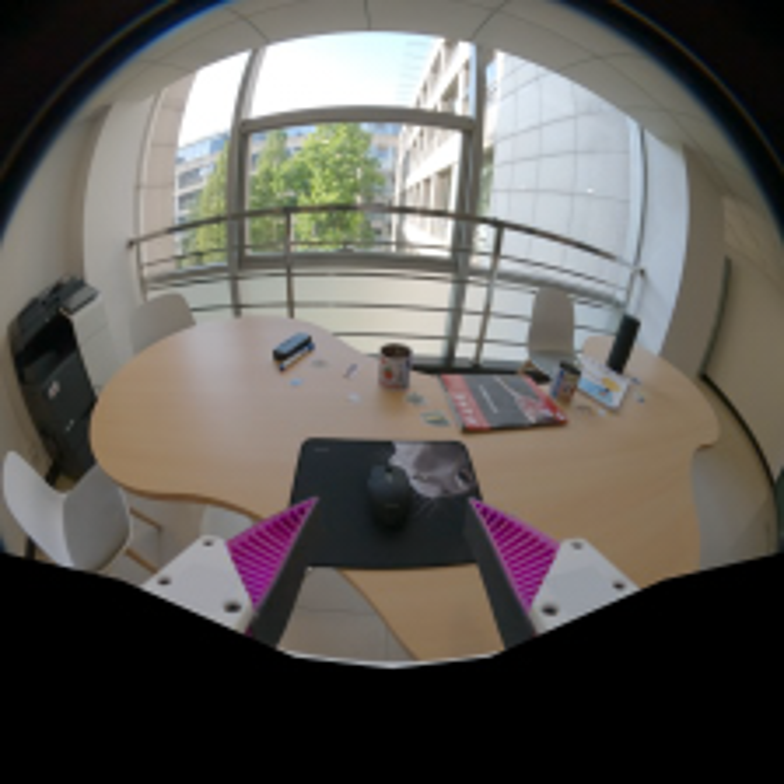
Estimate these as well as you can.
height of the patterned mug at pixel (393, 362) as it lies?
79 mm
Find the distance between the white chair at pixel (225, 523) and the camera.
1106 mm
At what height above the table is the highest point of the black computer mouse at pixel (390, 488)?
42 mm
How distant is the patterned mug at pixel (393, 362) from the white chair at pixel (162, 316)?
1229 mm
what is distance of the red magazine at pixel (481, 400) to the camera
680 mm
